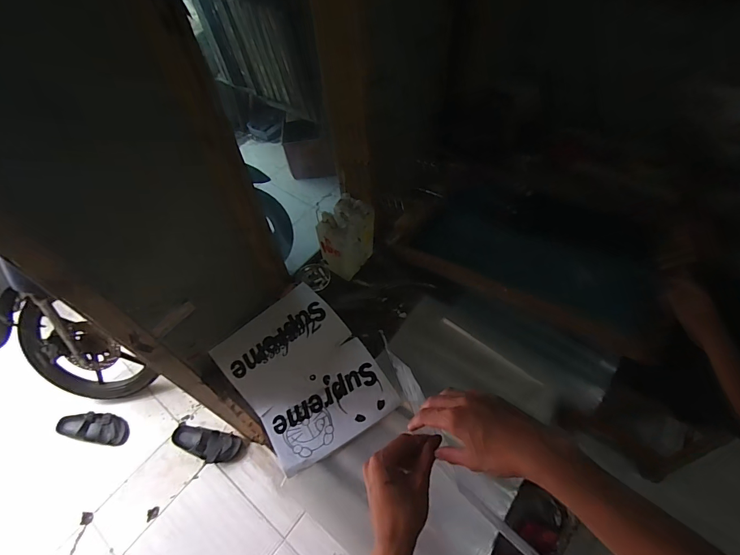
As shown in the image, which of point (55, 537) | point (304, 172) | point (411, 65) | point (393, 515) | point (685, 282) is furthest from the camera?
point (304, 172)

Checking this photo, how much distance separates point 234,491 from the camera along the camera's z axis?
142.7 cm

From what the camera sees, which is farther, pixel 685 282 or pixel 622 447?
pixel 622 447

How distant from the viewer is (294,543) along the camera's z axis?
131.9 cm

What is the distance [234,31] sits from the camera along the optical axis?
1.86 m

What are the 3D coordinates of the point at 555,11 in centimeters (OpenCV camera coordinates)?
(60.9, -87.3, 126.1)

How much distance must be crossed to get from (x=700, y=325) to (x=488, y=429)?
693 mm

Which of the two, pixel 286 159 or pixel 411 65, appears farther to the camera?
pixel 286 159

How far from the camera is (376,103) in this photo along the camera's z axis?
1141mm

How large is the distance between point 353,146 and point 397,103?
20.0 centimetres

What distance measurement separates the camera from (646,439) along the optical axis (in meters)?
1.41

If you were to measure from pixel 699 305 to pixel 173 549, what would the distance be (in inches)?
68.46

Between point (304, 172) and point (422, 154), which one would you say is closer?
point (422, 154)

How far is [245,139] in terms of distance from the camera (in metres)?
2.57

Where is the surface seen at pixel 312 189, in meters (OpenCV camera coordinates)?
(-0.343, -0.533, 2.313)

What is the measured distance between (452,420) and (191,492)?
4.683 ft

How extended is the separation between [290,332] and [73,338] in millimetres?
1039

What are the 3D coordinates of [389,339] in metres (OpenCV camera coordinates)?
(0.052, 0.164, 1.008)

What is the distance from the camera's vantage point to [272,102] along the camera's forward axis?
205.0 centimetres

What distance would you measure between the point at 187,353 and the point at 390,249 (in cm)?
59.8

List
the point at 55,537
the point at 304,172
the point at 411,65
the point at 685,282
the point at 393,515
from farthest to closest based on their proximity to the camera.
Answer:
the point at 304,172 > the point at 55,537 > the point at 411,65 > the point at 685,282 > the point at 393,515

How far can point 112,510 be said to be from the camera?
1425 mm

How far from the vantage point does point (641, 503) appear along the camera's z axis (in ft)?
1.15
